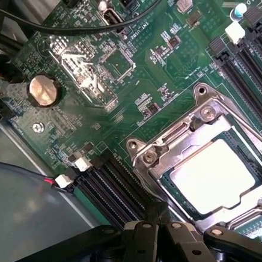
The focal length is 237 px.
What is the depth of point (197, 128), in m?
0.144
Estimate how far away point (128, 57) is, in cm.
14.7
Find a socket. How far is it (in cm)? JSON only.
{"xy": [216, 169], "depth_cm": 15.0}
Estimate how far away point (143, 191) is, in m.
0.172
